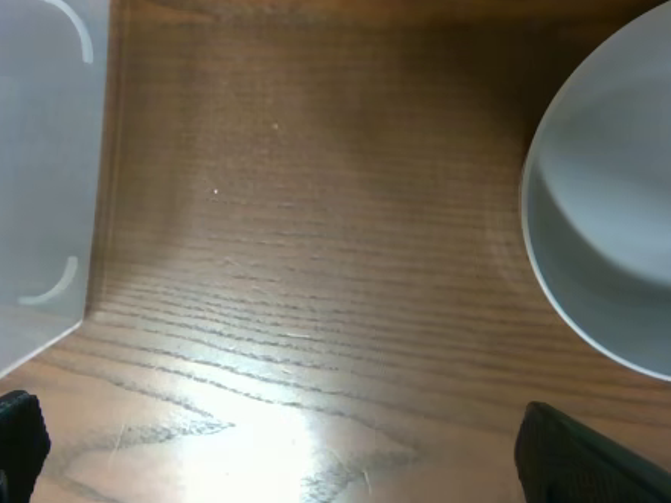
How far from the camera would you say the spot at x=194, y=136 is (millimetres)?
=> 213 millimetres.
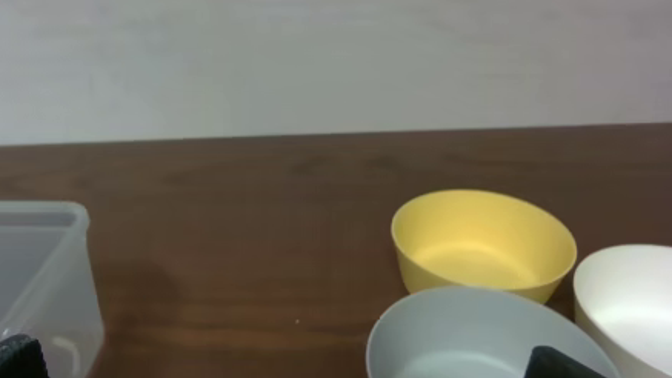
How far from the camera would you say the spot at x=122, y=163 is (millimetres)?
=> 548 millimetres.
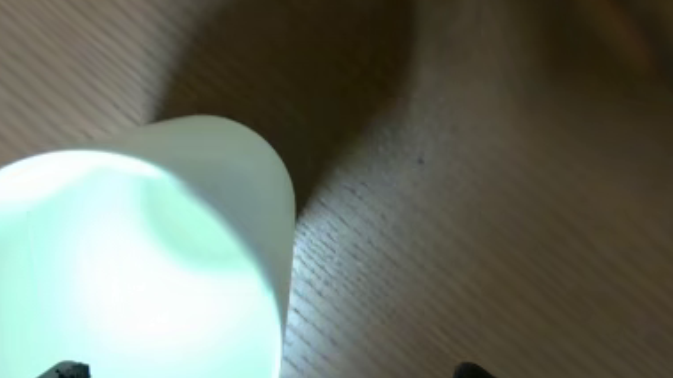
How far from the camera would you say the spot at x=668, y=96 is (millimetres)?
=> 168 millimetres.
